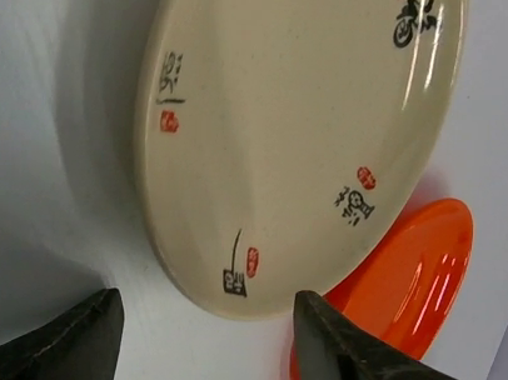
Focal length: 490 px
Would you say the cream plate located at <294, 104> is left or right of the gripper?
A: right
B: left
A
How far ahead of your fingertips is the cream plate located at <294, 104>, counting only the way the gripper faces?
A: 1.4 cm
B: 2.9 cm
C: 12.1 cm
D: 5.9 cm
D
